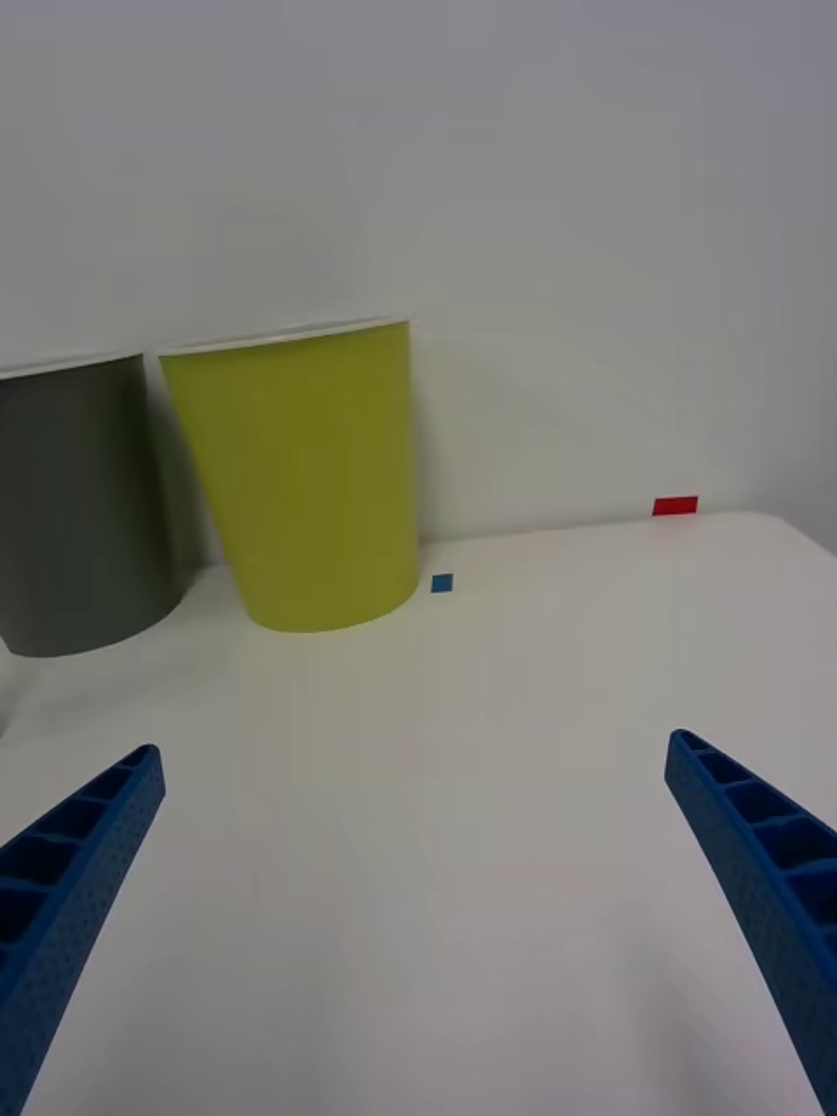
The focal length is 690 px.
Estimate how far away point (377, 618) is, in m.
0.569
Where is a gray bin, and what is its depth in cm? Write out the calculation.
Position in the image: (82, 520)
Edges: (54, 364), (95, 647)
Size in pixels = √((95 − 54)² + (647 − 364)²) = 286 px
True size ≈ 23.1 cm
Depth = focal length × true size ÷ size in pixels = 690 × 23.1 ÷ 286 = 55.7 cm
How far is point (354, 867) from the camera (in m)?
0.324
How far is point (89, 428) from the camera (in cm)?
51.4
